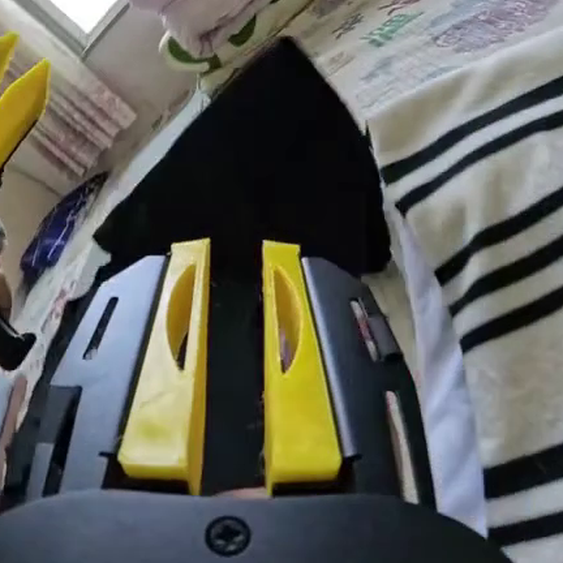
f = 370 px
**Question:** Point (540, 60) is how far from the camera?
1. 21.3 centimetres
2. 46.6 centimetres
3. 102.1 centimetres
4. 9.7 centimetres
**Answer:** 1. 21.3 centimetres

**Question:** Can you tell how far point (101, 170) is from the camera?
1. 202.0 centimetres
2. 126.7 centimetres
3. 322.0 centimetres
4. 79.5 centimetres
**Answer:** 1. 202.0 centimetres

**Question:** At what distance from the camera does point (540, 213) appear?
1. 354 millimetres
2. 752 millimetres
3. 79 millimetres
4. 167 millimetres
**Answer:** 4. 167 millimetres

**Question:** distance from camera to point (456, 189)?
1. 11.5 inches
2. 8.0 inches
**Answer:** 2. 8.0 inches

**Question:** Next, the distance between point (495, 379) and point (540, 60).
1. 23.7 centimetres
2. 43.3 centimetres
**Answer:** 1. 23.7 centimetres

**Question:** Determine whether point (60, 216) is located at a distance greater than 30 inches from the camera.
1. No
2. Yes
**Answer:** 2. Yes

